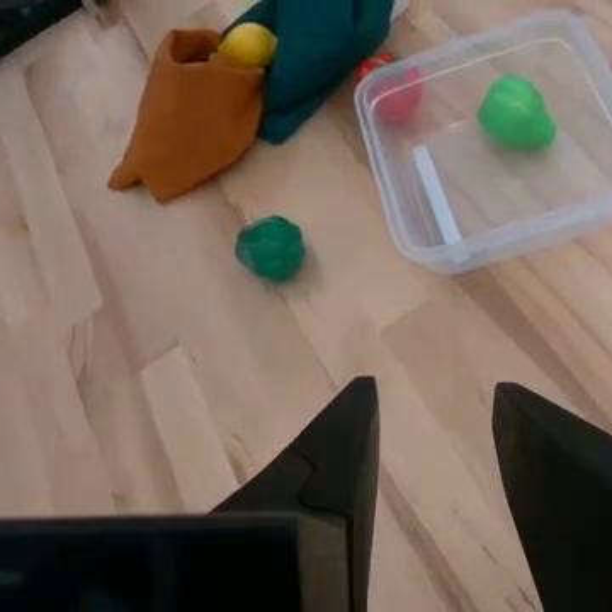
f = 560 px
Question: Where does the light green toy fruit seen at <514, 118> lie vertically with respect to the gripper's line of approach, according to the wrist camera? A rough figure will do. Write numbers in words.
Answer: Two inches up

Question: Report the distance the light green toy fruit seen at <514, 118> lies ahead of the fingertips along the gripper's heading. A rough figure will do. Write numbers in words.
Answer: Thirteen inches

Question: How far left or right of the fingertips is the light green toy fruit seen at <514, 118>? A rough figure will do. Write numbers in words.
Answer: Three inches to the right

